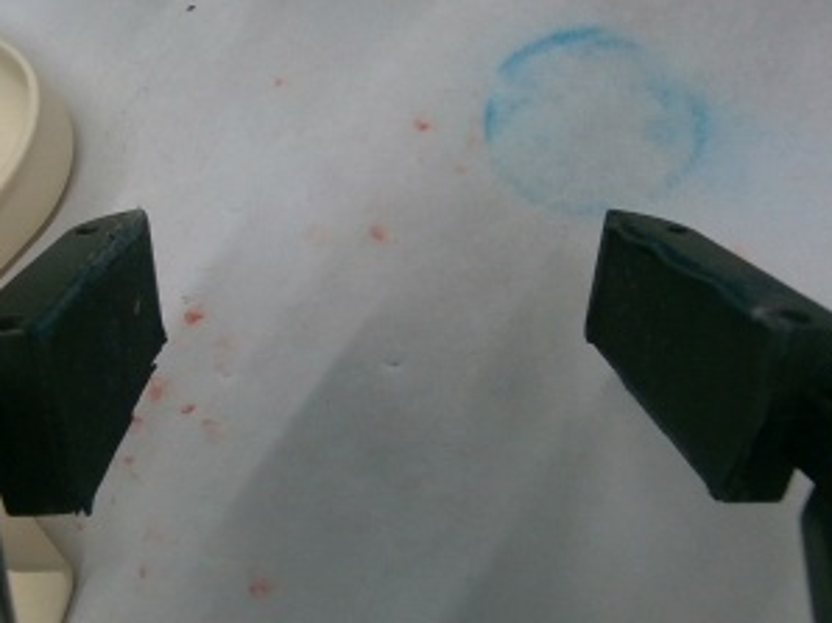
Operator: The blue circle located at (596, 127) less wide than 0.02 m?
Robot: No
